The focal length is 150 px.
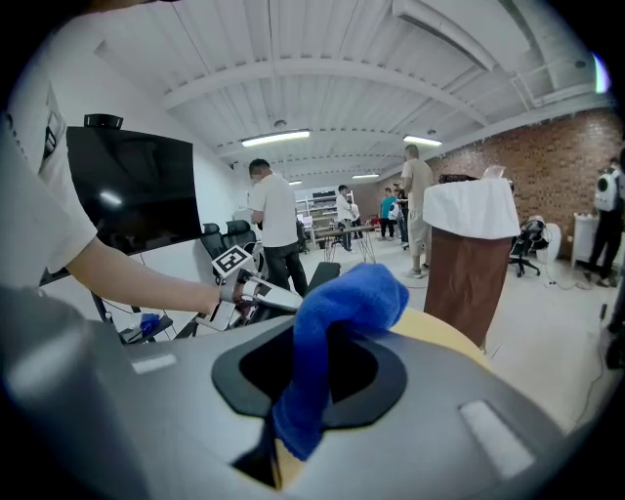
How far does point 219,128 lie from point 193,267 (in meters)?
2.42

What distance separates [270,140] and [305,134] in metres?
0.60

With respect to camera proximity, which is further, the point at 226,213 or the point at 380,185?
the point at 380,185

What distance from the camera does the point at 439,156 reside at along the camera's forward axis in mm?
3173

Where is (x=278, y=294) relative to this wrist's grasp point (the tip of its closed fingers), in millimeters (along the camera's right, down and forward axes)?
(-49, 25, 117)

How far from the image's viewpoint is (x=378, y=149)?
393.7cm

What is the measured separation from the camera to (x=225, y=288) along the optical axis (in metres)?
0.21

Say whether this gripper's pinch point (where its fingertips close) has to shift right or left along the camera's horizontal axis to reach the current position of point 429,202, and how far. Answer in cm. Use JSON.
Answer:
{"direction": "right", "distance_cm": 57.6}

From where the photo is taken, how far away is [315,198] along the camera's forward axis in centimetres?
481.8

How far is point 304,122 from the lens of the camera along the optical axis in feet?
7.88

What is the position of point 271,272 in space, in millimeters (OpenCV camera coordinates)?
(-407, 269, 1386)

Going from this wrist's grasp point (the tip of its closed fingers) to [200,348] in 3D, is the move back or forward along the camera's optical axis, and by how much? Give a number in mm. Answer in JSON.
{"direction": "back", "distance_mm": 57}

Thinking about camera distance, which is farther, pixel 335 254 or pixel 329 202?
pixel 329 202

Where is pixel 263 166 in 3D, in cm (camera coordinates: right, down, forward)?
(-49.2, -76.7, 128.8)

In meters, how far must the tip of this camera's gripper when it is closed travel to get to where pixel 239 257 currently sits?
0.20

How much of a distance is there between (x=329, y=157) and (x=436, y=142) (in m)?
3.06

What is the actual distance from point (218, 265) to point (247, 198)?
4399mm

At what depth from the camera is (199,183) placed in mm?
1985

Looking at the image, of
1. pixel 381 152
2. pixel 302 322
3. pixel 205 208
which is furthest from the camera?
pixel 381 152

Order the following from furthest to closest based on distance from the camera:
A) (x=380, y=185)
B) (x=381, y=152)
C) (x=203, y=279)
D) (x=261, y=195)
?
(x=380, y=185), (x=381, y=152), (x=203, y=279), (x=261, y=195)

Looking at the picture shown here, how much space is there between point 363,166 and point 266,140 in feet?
12.66

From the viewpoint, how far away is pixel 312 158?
13.820 ft

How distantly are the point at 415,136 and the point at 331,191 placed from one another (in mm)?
2978

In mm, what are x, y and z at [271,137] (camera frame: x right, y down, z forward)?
(-705, -1823, 2101)

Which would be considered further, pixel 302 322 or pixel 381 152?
pixel 381 152

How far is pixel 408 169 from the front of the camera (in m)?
1.56

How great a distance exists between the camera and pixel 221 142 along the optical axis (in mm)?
2380
